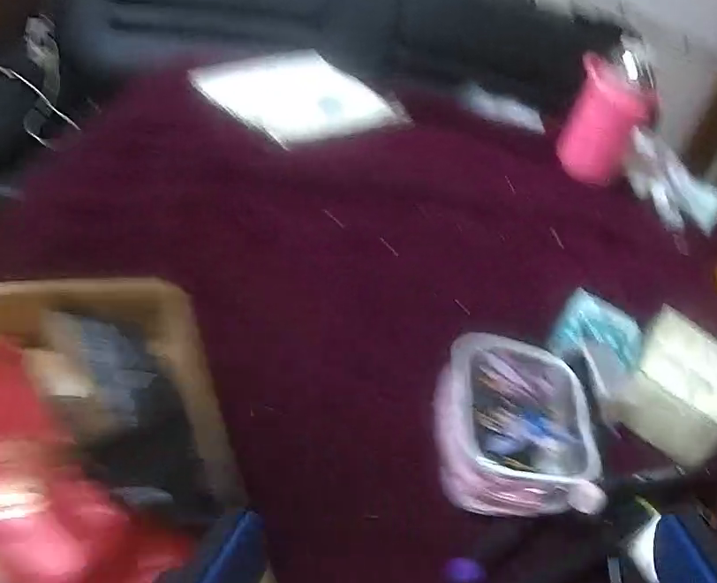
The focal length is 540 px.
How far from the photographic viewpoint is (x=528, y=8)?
1.432 meters

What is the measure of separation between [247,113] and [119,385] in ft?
1.290

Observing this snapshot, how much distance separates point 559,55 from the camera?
57.98 inches

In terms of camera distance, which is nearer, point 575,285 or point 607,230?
point 575,285

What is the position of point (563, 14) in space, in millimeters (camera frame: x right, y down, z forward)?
(598, -900, 1477)

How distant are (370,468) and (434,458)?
36 millimetres

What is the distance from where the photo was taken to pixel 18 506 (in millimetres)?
164

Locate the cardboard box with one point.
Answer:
(20,306)

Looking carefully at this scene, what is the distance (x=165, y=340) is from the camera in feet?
0.909

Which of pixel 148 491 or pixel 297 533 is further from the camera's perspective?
pixel 297 533

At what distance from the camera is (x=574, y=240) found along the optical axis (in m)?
0.496

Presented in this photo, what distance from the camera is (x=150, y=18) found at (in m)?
1.277

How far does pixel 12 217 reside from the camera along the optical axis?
0.340 meters

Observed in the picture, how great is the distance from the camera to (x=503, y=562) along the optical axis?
0.227 metres

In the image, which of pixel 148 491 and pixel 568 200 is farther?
pixel 568 200

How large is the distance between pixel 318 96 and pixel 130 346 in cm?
45.0

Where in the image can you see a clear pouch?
(516, 420)

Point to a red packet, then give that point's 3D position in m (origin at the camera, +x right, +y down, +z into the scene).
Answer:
(11, 465), at (-0.141, 0.061, 0.176)

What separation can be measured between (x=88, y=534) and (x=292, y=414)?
129 mm

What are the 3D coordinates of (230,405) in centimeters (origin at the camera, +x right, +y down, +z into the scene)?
(-6.7, 5.6, 27.1)
